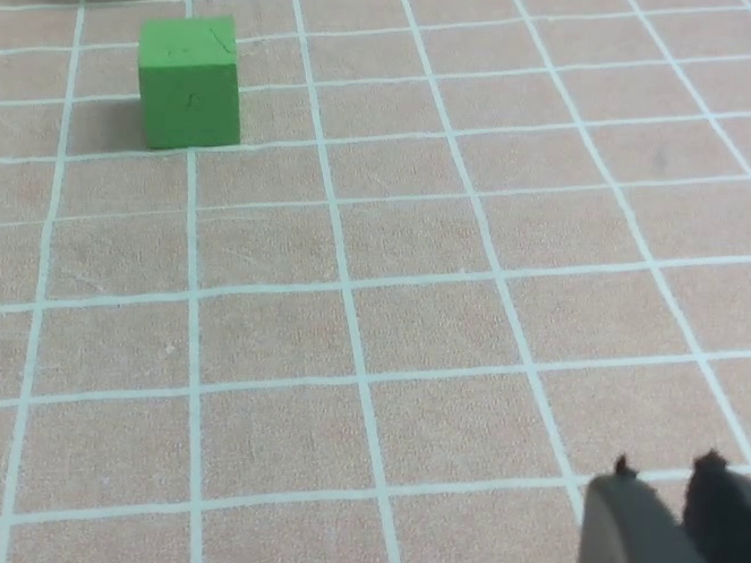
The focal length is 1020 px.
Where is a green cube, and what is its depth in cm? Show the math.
Location: (185, 47)
Edge pixels: (185, 19), (192, 146)
Size in the image = sqrt((192 - 185)^2 + (146 - 19)^2) = 127 px
Physical size: about 4.7 cm
Distance = focal length * physical size / size in the image = 1020 * 4.7 / 127 = 37.7 cm
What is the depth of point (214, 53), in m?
0.367
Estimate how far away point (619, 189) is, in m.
0.360
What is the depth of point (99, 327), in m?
0.318
